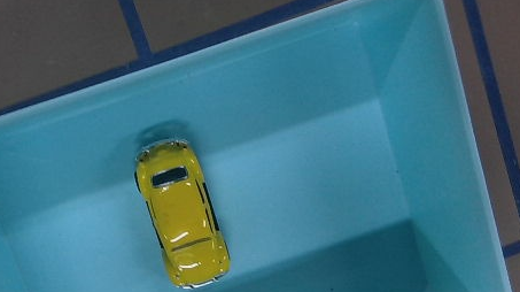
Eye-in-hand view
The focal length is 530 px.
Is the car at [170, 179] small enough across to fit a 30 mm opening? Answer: no
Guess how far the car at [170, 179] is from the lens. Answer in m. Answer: 0.37
